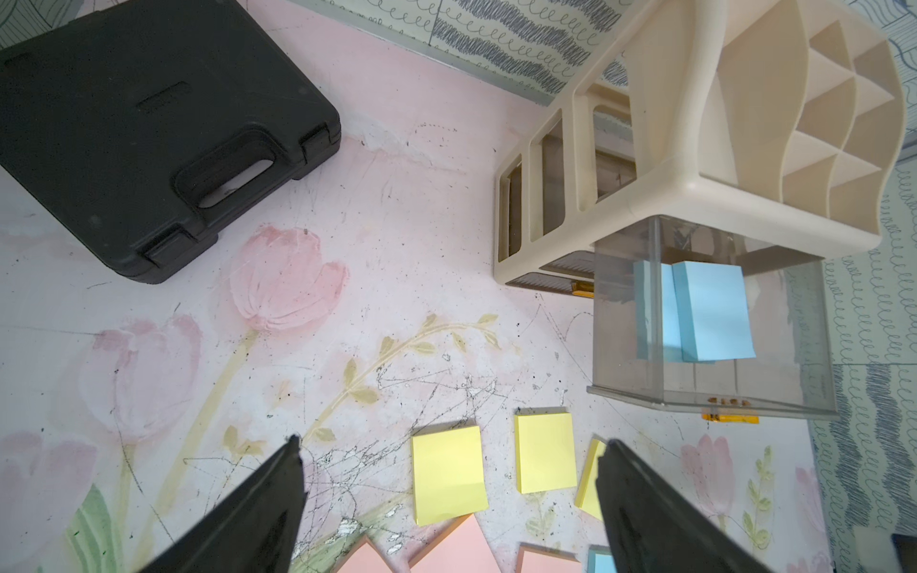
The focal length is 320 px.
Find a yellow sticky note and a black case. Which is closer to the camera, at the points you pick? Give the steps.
Yellow sticky note: pixel (450, 494), depth ≈ 33.5 cm
Black case: pixel (157, 94), depth ≈ 27.5 cm
Depths: 27.5 < 33.5
Answer: black case
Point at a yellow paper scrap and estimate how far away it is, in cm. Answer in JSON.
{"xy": [584, 492], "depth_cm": 38.5}
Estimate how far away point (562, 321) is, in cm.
43.9
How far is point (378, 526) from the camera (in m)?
0.32
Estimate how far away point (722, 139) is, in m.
0.24
